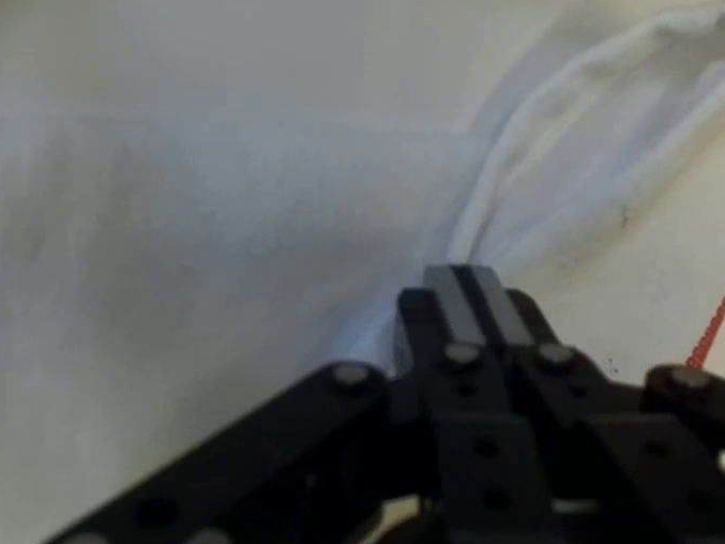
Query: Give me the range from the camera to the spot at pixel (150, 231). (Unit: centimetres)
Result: ~15.4 cm.
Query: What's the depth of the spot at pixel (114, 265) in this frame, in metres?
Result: ~0.152 m.
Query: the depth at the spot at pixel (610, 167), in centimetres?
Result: ~19.3 cm.
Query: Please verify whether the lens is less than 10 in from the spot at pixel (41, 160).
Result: Yes.
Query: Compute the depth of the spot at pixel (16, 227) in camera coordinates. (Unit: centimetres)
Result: ~14.2 cm.
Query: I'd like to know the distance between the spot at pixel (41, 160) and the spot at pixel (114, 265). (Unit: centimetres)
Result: ~2.5 cm.
